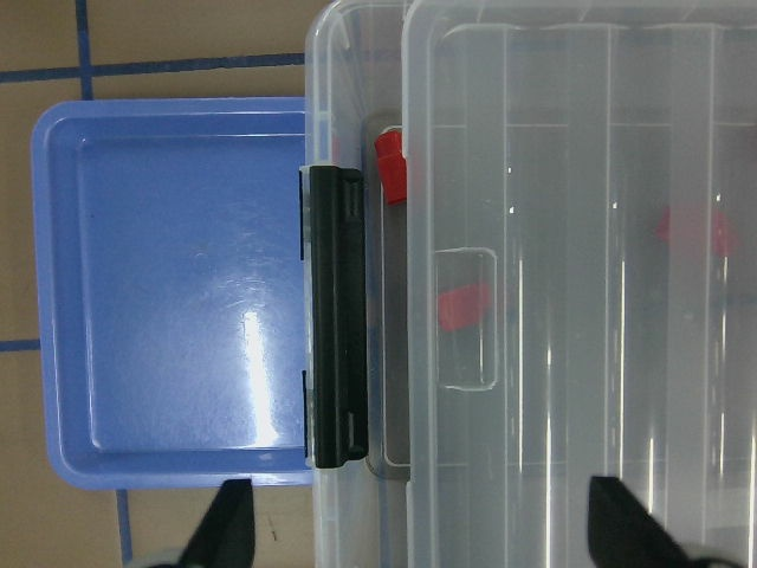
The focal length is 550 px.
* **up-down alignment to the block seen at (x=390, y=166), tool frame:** Up by 13 cm.
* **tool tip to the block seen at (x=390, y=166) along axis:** 31 cm.
